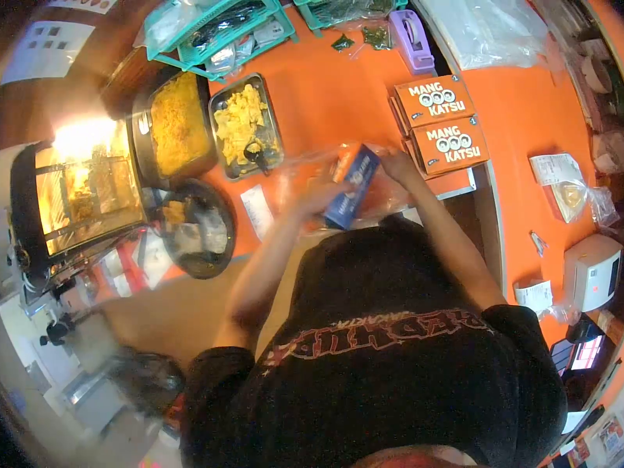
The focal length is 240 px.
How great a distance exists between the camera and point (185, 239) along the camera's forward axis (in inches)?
30.38

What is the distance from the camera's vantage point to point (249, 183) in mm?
714

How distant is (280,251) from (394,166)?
0.29m

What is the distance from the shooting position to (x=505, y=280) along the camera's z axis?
51.7 cm

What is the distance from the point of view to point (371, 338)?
234mm

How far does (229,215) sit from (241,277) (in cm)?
36.1

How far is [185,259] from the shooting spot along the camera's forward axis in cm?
81.5

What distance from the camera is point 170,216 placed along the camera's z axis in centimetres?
77.6

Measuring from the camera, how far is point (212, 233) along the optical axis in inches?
28.18

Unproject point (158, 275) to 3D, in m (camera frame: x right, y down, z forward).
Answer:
(-0.714, 0.182, 0.935)

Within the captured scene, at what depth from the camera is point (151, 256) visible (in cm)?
91.9

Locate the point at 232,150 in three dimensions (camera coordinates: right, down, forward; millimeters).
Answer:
(-250, -260, 684)

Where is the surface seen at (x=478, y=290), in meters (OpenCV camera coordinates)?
(0.278, 0.094, 0.323)

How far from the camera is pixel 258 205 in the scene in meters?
0.74
